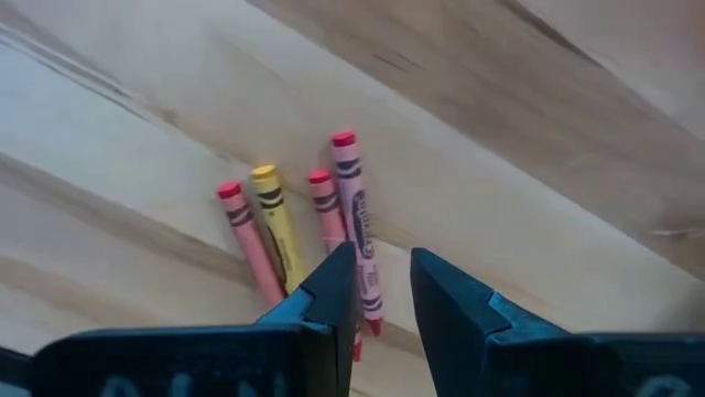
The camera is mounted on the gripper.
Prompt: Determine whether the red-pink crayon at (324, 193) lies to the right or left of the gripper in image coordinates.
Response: Left.

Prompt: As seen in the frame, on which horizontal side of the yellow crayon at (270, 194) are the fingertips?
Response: Right.

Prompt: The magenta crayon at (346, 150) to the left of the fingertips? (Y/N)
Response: Y.

